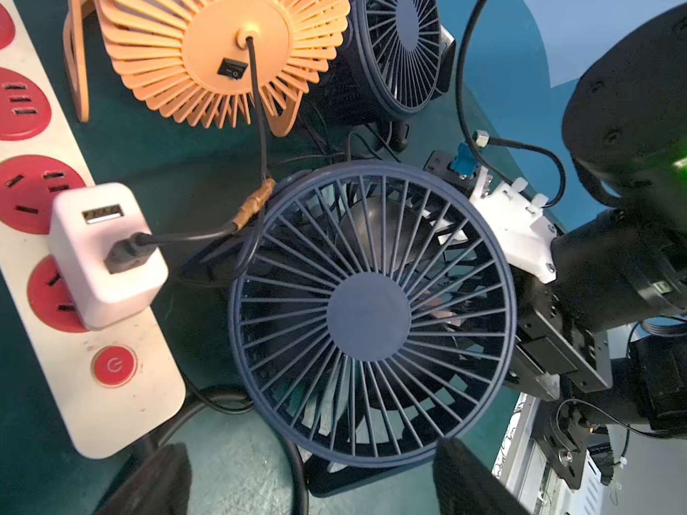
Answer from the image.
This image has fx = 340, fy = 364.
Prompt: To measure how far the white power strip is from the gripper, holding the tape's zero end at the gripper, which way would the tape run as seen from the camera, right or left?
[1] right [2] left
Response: [2]

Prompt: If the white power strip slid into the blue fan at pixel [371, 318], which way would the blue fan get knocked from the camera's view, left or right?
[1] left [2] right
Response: [2]

